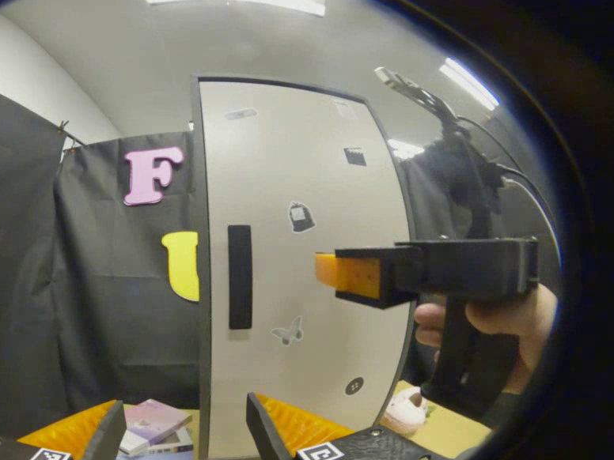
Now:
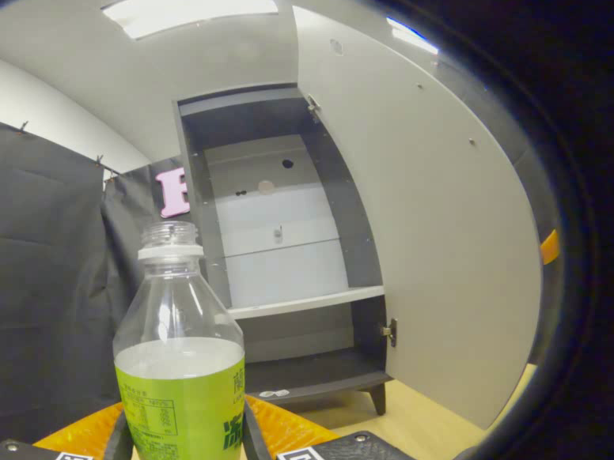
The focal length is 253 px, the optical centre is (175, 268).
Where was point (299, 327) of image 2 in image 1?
hidden
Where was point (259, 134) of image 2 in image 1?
hidden
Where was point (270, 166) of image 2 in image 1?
hidden
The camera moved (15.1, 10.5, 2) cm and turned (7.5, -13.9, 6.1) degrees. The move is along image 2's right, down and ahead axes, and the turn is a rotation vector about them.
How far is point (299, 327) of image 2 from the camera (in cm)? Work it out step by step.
Same point in image 1: hidden, so can't triangulate
Depth ≈ 65.8 cm
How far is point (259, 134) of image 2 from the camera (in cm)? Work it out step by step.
Same point in image 1: hidden, so can't triangulate
Depth ≈ 76.6 cm
